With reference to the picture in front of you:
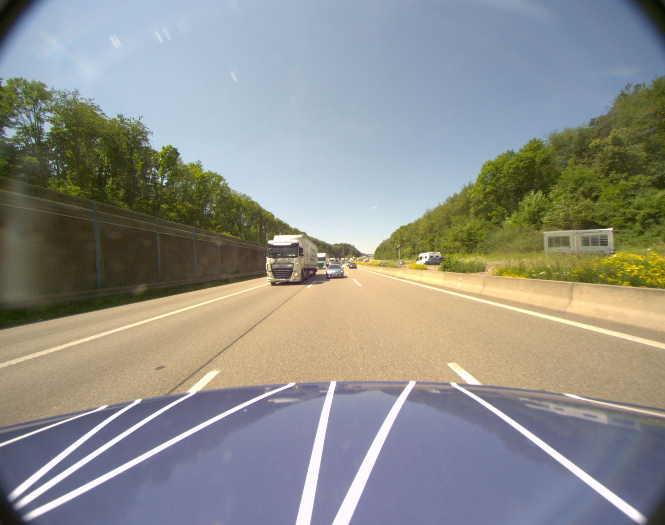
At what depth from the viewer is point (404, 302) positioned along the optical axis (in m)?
9.12

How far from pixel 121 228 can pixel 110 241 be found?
46.4 inches

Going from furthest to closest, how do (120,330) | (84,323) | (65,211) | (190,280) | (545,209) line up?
1. (545,209)
2. (190,280)
3. (65,211)
4. (84,323)
5. (120,330)

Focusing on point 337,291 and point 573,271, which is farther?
point 337,291

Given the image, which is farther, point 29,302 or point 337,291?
point 337,291

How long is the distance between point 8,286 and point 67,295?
1.81 m

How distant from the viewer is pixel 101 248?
11697mm

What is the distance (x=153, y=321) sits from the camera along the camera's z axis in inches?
295

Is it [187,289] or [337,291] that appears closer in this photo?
[337,291]

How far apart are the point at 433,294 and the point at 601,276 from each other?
555 cm

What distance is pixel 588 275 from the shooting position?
617 centimetres

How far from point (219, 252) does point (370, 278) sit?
15.3 m

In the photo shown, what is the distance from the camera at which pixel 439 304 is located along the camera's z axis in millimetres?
8672

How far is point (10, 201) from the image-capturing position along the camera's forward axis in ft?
27.9

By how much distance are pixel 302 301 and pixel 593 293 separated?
9019 mm

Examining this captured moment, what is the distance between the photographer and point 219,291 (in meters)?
16.0

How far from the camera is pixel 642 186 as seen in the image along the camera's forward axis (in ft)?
90.8

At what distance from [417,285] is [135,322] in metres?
14.0

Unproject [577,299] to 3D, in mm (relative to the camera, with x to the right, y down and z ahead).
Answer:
(6108, 863, 5850)

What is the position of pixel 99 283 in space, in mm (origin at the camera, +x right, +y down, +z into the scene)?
(-11571, 933, 11551)

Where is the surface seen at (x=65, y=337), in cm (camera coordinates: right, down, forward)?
(-687, 186, 598)

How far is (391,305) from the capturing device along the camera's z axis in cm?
864

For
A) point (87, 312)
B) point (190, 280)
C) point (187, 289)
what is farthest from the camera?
point (190, 280)
